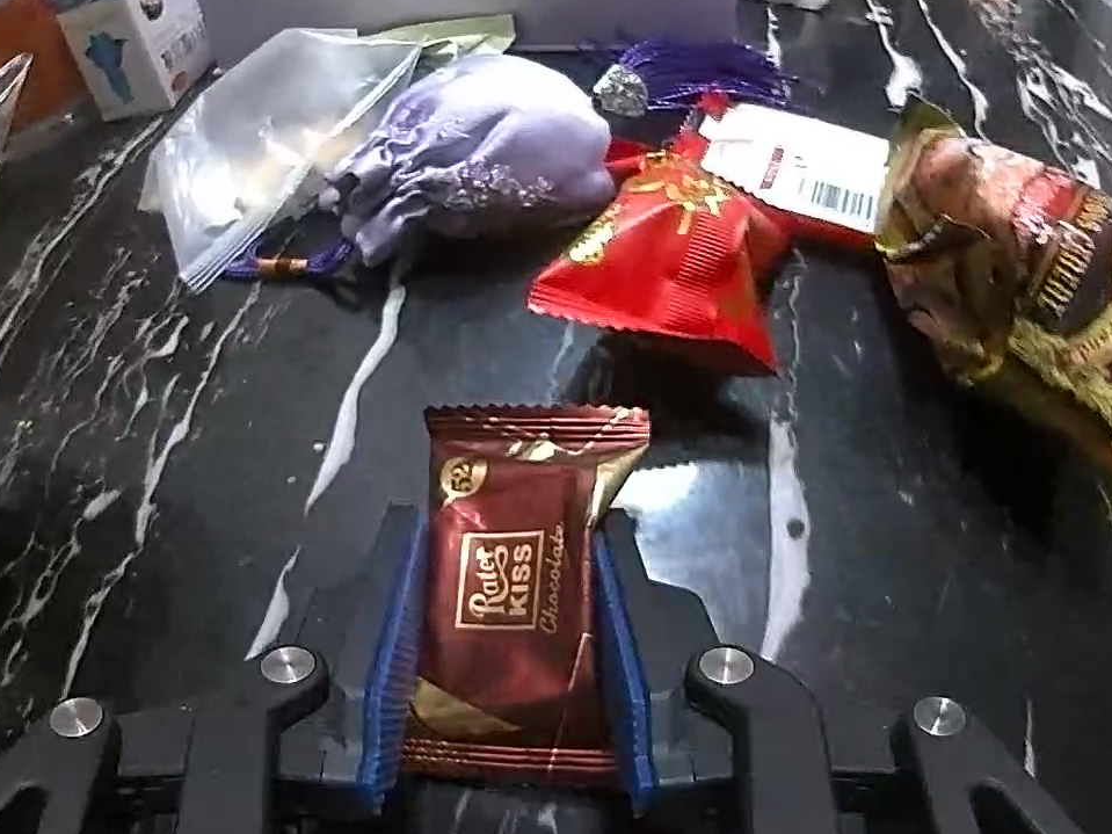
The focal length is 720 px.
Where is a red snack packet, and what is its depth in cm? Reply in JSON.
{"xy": [506, 702], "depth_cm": 9.7}
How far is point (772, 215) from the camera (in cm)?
17.7
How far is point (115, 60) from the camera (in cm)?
25.2
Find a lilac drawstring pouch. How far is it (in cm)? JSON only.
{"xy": [486, 146], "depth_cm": 17.0}
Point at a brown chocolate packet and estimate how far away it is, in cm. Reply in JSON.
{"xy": [1040, 288], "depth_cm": 10.8}
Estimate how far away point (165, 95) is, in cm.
26.6
